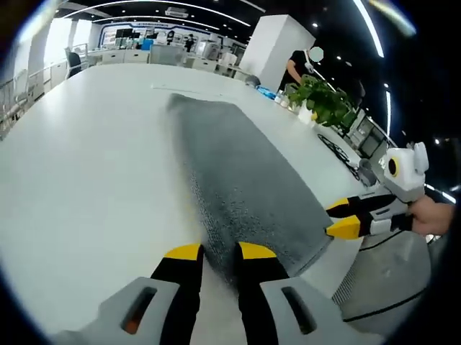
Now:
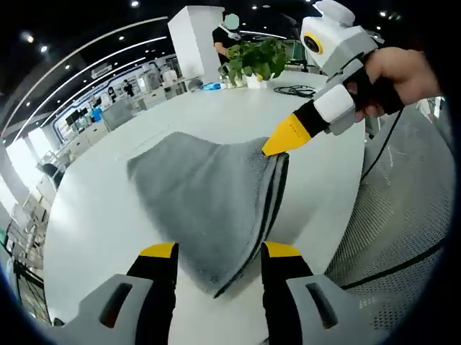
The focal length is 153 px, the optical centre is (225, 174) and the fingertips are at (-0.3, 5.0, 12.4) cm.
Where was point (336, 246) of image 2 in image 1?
[330, 297]
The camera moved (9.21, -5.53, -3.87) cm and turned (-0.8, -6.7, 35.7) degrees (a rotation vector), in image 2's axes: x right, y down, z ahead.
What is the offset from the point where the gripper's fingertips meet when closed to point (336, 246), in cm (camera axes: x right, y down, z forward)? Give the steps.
Match in image 1: (330, 297)
Lens distortion: too large to triangulate
Depth by eye: about 13.4 cm
Right of the camera: about 13.6 cm
Down from the camera: about 8.8 cm
Offset = (right, down, depth) - fingertips = (13.6, 8.8, 13.4) - (-0.3, 5.0, 12.4) = (13.9, 3.8, 1.0) cm
Is that point where the fingertips would close? no
